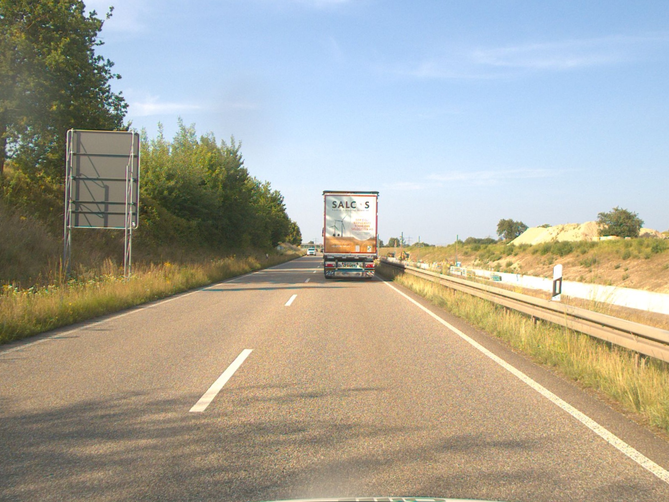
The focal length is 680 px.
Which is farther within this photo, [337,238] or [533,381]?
[337,238]

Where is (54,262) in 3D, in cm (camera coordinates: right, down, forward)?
(-865, 34, 2118)

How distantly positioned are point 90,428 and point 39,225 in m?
22.0

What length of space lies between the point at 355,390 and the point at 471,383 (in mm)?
1482

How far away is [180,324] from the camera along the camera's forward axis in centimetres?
1384

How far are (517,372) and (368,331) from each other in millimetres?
4455

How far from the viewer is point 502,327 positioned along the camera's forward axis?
1190 centimetres

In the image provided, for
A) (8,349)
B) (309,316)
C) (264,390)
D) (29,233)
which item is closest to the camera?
(264,390)

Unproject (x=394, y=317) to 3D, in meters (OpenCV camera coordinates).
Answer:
(1.34, 1.43, 15.18)

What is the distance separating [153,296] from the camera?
20237 millimetres

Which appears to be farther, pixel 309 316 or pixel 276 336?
pixel 309 316

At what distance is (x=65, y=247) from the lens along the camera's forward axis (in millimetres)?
22459

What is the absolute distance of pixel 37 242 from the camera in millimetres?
23554

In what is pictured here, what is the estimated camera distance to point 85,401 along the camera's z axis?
269 inches

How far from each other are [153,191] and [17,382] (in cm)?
3998

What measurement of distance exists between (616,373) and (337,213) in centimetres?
2394

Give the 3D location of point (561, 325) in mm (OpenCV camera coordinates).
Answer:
(3221, 1005, 9477)

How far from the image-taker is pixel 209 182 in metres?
53.2

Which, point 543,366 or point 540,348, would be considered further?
point 540,348

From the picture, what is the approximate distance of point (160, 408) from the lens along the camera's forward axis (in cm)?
657

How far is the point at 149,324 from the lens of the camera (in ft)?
45.6

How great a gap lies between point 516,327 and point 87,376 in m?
7.32

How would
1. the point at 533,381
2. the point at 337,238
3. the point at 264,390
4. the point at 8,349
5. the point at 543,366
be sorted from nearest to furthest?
the point at 264,390
the point at 533,381
the point at 543,366
the point at 8,349
the point at 337,238
